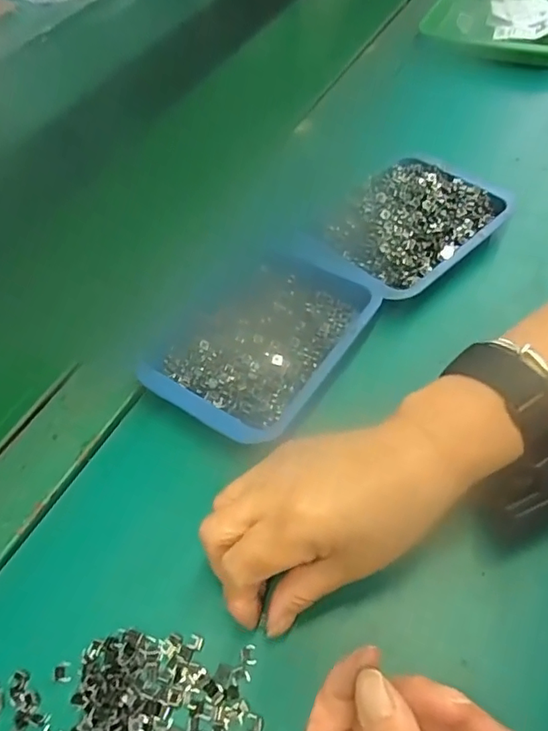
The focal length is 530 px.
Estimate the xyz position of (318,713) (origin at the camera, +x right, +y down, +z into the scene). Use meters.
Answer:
(0.018, 0.143, 0.214)

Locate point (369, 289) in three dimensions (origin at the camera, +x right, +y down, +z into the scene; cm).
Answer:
(6.7, -5.4, 37.7)

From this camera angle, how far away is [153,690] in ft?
0.837

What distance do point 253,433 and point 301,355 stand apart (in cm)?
7.3

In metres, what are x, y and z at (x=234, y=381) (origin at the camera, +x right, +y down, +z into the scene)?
(-0.026, 0.011, 0.353)

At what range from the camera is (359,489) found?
9.43 inches

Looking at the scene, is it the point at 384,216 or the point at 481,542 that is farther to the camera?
the point at 384,216

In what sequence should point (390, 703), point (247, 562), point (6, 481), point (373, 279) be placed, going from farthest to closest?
point (373, 279) > point (6, 481) > point (247, 562) > point (390, 703)

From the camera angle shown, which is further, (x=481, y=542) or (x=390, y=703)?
(x=481, y=542)

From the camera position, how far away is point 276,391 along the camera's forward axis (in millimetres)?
352

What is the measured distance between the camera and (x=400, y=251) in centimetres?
39.6

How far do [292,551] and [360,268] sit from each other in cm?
23.1

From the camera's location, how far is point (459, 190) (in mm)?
428

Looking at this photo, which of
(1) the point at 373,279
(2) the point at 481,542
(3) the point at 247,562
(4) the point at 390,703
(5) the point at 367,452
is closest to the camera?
(4) the point at 390,703

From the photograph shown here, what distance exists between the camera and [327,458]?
10.35 inches

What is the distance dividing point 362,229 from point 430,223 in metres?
0.051

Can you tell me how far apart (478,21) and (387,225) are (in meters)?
0.417

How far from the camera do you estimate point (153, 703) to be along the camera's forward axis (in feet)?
0.827

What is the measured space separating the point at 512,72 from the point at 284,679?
63.8 cm

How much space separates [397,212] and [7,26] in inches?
26.94

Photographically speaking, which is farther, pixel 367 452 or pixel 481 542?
pixel 481 542

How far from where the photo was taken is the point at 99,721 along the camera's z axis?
0.245 metres

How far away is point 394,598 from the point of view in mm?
284
